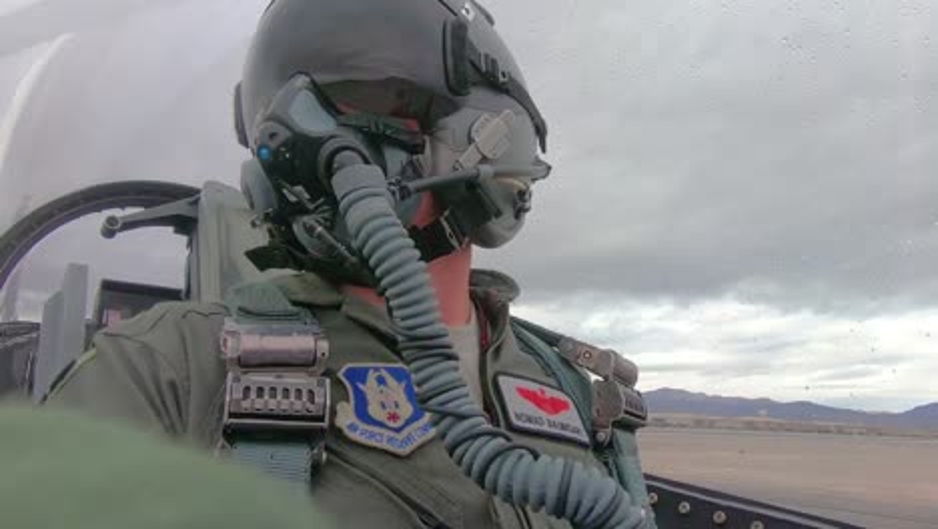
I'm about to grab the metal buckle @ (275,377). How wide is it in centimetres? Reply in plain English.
A grasp on the metal buckle @ (275,377) requires a jaw opening of about 8.0 centimeters.
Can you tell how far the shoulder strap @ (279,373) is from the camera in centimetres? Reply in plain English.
The shoulder strap @ (279,373) sits 103.7 centimeters from the camera.
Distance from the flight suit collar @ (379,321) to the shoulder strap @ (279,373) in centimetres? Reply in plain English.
distance from the shoulder strap @ (279,373) to the flight suit collar @ (379,321) is roughly 13.1 centimeters
